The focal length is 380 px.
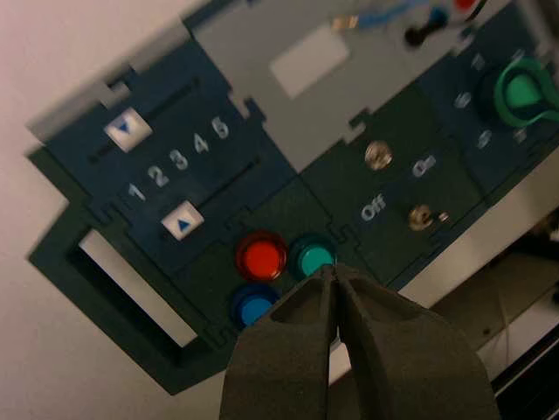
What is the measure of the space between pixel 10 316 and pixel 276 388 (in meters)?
0.215

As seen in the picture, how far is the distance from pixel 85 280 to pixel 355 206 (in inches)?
6.54

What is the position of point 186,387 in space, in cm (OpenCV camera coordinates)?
(-5.7, 11.0, 23.7)

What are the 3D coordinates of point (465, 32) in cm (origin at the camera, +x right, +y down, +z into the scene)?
(12.6, -12.0, 24.6)

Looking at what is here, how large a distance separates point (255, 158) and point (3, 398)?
19.8cm

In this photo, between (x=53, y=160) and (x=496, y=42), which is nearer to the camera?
(x=53, y=160)

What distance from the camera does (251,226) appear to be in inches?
9.21

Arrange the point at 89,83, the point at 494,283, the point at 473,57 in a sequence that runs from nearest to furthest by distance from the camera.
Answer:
the point at 89,83
the point at 473,57
the point at 494,283

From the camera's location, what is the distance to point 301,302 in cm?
10.1

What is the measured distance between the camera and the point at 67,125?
0.686ft

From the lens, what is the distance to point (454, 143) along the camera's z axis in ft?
0.831

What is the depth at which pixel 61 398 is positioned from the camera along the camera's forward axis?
9.11 inches

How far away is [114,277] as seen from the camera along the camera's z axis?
0.773 feet

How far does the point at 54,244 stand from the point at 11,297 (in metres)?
0.040

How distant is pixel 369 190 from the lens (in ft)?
0.807

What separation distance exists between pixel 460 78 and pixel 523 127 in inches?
2.46

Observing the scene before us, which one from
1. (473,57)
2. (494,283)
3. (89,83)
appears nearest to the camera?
(89,83)

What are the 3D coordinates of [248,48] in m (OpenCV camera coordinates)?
(-0.018, -0.094, 0.222)

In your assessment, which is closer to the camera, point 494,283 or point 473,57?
point 473,57

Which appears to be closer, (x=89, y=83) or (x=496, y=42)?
(x=89, y=83)

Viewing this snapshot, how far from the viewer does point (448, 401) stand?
0.218 feet

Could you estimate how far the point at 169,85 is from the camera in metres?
0.216
